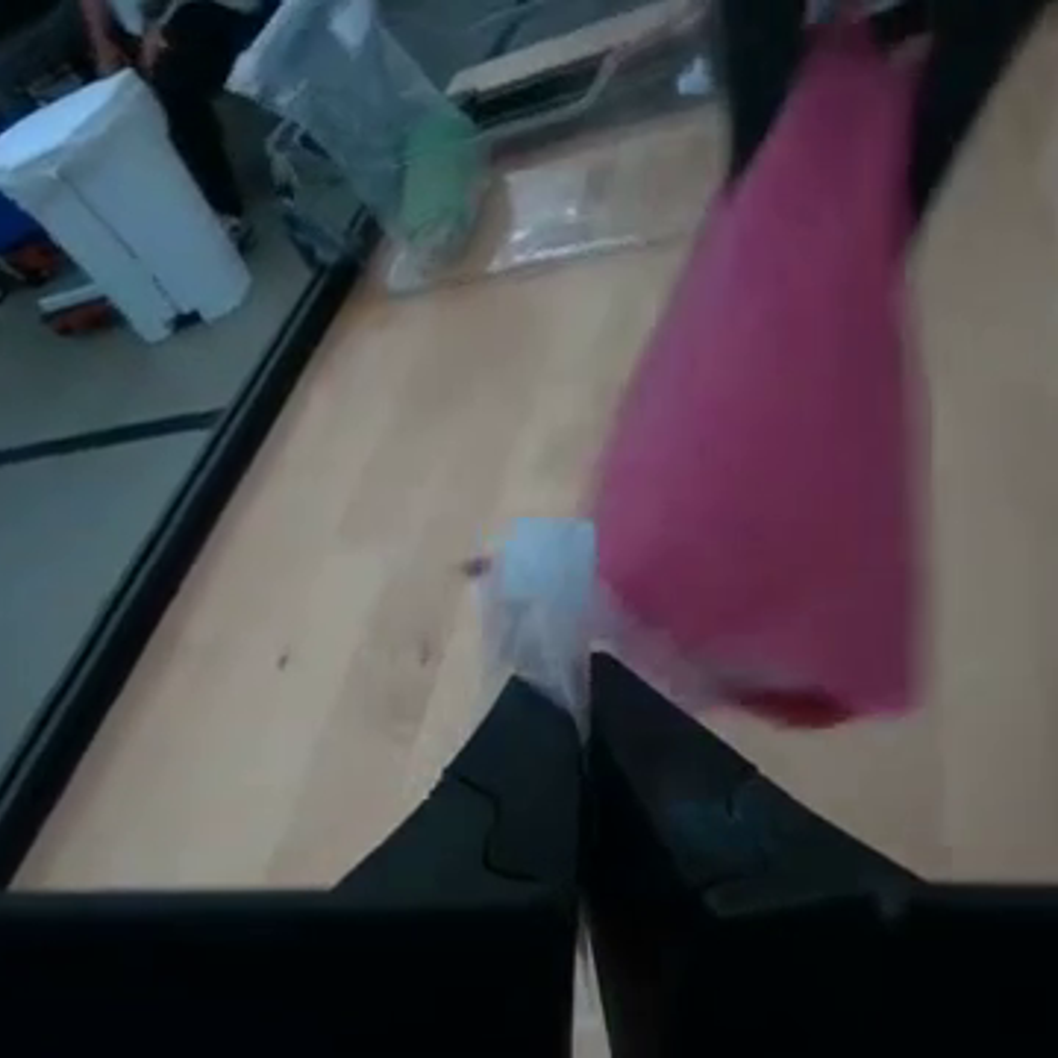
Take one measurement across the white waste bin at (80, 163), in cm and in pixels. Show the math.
Real size ≈ 37.6 cm
Edge pixels: (64, 248), (193, 178)
Size in pixels = sqrt((193 - 64)^2 + (248 - 178)^2) = 147 px
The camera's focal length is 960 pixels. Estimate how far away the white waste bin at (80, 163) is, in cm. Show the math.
Depth = focal length * real size / size in pixels = 960 * 37.6 / 147 = 245.6 cm
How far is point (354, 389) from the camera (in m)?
0.527
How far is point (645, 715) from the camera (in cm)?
8.7
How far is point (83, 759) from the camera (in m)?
0.413
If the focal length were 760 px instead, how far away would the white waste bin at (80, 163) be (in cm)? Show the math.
Depth = focal length * real size / size in pixels = 760 * 37.6 / 147 = 194.4 cm
